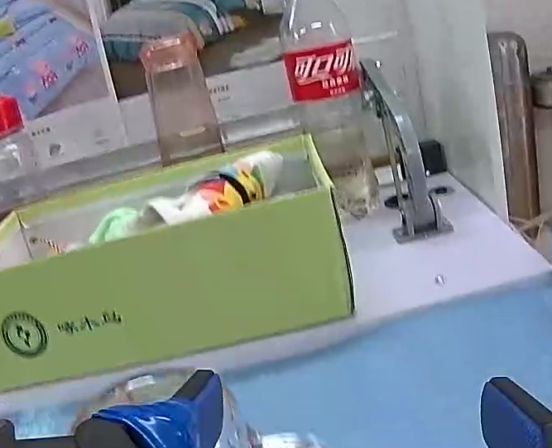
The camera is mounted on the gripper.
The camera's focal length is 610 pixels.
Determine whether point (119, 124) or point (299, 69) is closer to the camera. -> point (299, 69)
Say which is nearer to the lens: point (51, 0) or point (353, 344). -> point (353, 344)
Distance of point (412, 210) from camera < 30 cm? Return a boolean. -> false
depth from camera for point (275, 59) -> 63.1 cm
